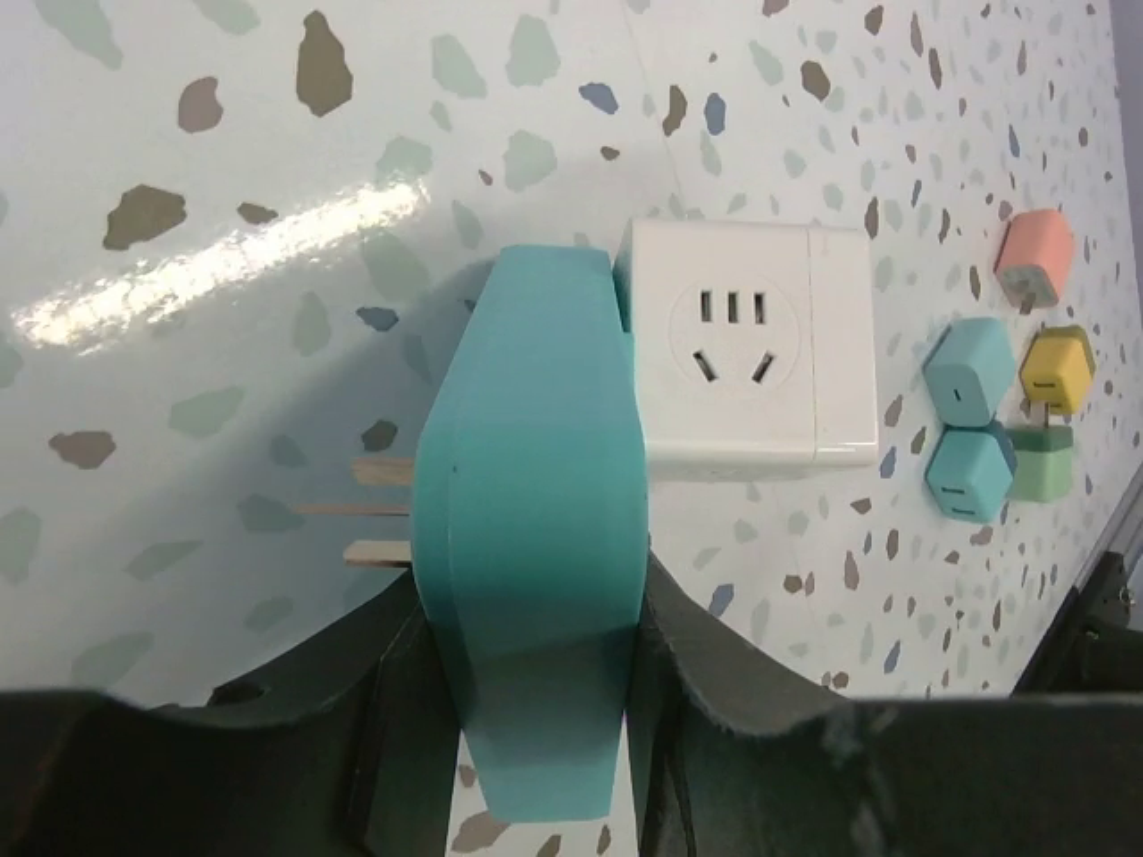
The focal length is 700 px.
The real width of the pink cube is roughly 40 mm.
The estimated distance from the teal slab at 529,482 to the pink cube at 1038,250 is 425 mm.
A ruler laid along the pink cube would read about 57 mm.
